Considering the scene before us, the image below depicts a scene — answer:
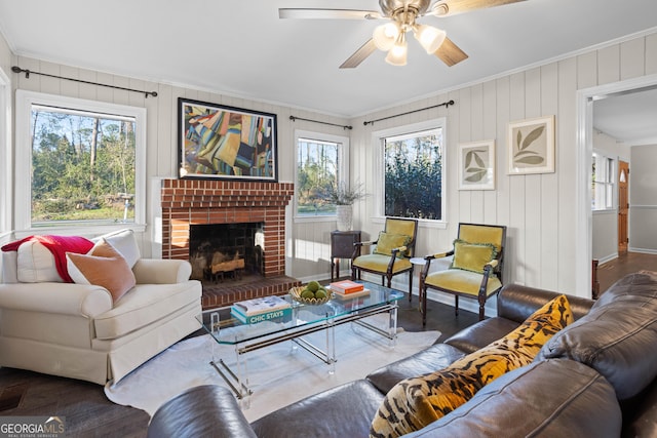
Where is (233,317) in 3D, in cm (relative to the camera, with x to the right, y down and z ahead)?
(-66, 68, 237)

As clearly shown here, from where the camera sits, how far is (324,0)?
2258mm

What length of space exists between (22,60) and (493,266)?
15.0ft

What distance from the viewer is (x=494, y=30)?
262cm

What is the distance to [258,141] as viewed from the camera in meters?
4.38

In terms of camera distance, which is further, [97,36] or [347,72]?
[347,72]

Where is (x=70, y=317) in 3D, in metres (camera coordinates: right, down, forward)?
(-1.70, 0.65, 2.25)

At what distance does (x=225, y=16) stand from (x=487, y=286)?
3031mm

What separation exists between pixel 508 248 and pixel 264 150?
121 inches

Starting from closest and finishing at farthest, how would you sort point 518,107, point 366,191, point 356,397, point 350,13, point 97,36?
1. point 356,397
2. point 350,13
3. point 97,36
4. point 518,107
5. point 366,191

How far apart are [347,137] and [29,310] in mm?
4236

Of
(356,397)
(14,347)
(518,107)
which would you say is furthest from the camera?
(518,107)

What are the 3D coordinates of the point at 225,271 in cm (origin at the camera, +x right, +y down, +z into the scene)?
(-126, 64, 417)

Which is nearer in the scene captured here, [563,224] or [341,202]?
[563,224]

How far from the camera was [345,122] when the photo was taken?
5297mm

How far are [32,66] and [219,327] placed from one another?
2.99m

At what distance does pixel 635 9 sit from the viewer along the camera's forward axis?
7.67 ft

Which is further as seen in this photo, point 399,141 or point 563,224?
point 399,141

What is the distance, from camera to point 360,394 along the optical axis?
1.41m

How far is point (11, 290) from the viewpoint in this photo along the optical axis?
228cm

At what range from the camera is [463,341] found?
1882 mm

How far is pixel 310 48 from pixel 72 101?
2.33 meters

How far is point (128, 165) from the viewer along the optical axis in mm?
3641
